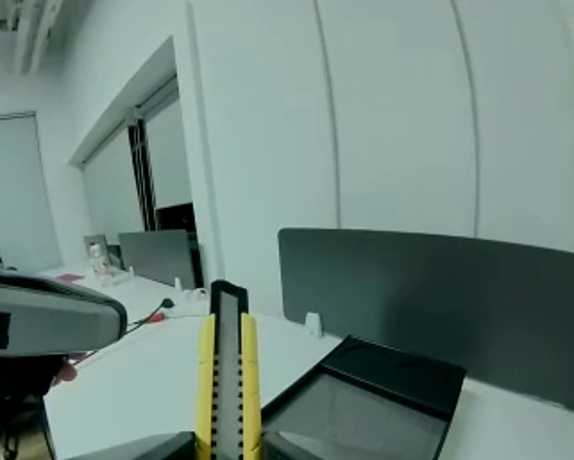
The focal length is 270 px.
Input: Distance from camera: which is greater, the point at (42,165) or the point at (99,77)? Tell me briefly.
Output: Farther: the point at (42,165)
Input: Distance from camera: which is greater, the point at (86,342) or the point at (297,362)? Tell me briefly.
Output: Farther: the point at (297,362)
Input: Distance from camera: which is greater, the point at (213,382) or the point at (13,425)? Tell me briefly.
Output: Farther: the point at (13,425)
